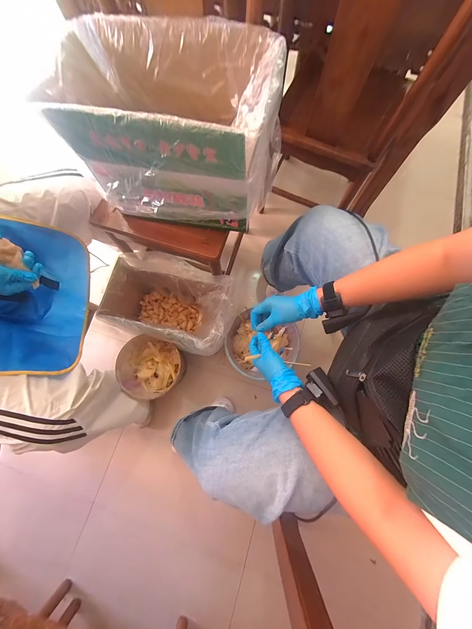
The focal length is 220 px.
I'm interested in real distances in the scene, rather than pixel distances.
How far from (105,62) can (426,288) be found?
75.7 cm

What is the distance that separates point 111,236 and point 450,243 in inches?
31.28

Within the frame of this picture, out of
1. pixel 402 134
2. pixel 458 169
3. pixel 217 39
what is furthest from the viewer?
pixel 458 169

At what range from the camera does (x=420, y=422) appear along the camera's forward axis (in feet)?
0.793

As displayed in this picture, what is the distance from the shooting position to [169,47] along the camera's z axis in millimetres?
430

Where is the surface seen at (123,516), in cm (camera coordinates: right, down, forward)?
(-38.6, 69.1, 75.7)

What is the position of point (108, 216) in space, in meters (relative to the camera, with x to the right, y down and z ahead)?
(-0.370, -0.284, 0.643)

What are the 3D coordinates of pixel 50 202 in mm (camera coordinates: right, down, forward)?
(-456, -276, 544)

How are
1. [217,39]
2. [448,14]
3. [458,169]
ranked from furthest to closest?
[458,169] → [448,14] → [217,39]

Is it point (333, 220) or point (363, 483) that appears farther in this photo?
point (333, 220)

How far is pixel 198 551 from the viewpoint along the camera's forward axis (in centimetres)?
73.3

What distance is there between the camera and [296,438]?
1.310 feet

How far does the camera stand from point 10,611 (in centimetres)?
29.7

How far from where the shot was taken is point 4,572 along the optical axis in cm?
69.2

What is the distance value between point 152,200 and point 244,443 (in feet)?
1.846

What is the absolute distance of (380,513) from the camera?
26.6cm

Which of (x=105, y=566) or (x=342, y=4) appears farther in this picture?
(x=105, y=566)

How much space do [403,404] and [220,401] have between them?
25.27 inches

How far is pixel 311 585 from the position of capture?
1.554 feet

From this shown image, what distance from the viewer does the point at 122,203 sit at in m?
0.551

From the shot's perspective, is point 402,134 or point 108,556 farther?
point 108,556

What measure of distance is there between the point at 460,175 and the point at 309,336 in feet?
3.099

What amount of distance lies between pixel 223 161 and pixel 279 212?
0.685m
